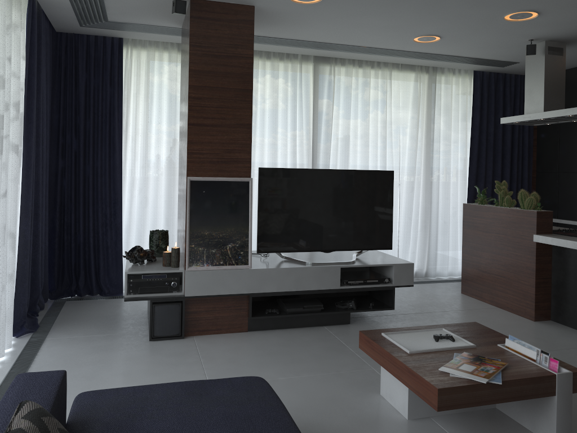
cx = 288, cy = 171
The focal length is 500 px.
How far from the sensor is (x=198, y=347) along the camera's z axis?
3.54 meters

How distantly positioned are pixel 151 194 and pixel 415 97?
3240 mm

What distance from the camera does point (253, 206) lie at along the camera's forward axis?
5454mm

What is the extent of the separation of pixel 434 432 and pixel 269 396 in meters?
0.91

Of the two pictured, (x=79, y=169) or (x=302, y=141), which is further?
(x=302, y=141)

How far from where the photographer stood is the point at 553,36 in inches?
180

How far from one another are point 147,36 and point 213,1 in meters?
1.34

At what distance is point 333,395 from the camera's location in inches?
111

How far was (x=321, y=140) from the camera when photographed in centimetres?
568

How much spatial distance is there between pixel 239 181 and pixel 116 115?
1.81 meters

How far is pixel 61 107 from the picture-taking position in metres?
4.76

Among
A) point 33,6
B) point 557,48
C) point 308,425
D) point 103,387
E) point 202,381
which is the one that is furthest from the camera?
point 557,48

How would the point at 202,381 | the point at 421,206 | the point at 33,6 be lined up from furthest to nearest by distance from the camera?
the point at 421,206 > the point at 33,6 > the point at 202,381

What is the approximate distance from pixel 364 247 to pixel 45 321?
2715 mm

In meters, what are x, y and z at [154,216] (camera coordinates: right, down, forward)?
(-1.38, 0.46, 5.13)

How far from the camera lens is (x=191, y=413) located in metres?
1.91

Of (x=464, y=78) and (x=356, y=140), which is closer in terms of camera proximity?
(x=356, y=140)

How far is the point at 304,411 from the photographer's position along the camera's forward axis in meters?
2.62

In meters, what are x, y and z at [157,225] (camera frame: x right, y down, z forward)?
(-1.35, 0.55, 5.14)

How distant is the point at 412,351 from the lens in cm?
256

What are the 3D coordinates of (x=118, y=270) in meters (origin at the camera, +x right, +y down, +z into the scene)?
(-1.70, 0.98, 4.97)

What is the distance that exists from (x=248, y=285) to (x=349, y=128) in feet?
8.22

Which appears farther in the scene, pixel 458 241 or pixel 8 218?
pixel 458 241
